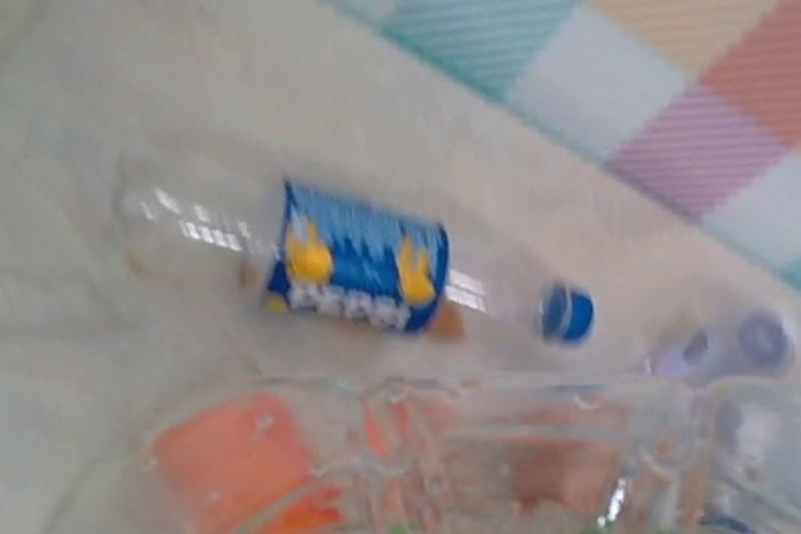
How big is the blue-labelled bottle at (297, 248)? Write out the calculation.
Real span ~ 22.8 cm
Edge pixels: (117, 197), (587, 331)
Span in the image = sqrt((587 - 117)**2 + (331 - 197)**2) = 489 px
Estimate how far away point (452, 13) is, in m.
0.475
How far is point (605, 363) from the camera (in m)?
0.474
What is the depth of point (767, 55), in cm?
46.8
